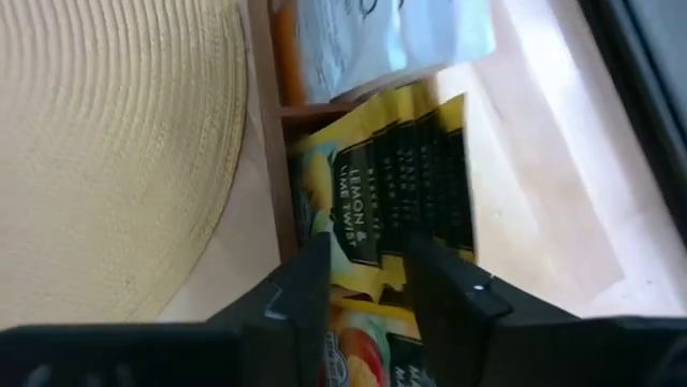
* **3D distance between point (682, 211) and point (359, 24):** 0.251 m.
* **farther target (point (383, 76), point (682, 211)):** Point (682, 211).
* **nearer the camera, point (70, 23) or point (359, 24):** Point (359, 24).
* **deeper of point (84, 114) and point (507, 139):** Point (507, 139).
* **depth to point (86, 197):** 0.170 m.
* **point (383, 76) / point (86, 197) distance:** 0.153 m.
